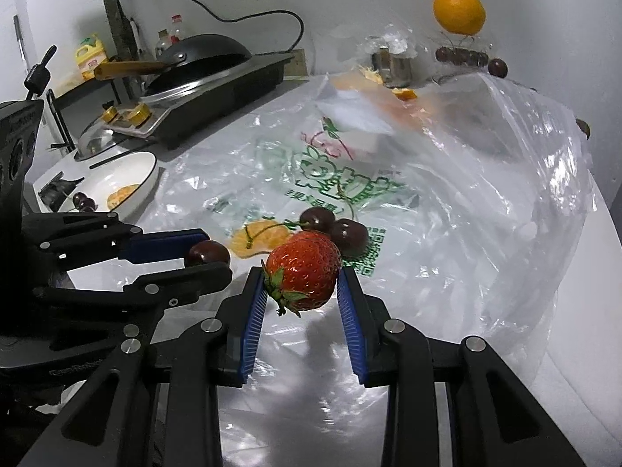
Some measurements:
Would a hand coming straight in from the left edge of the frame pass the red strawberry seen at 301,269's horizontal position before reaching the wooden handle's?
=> no
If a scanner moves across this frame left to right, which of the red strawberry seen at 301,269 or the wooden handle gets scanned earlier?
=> the wooden handle
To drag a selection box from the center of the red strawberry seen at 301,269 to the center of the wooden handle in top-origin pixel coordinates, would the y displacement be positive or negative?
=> negative
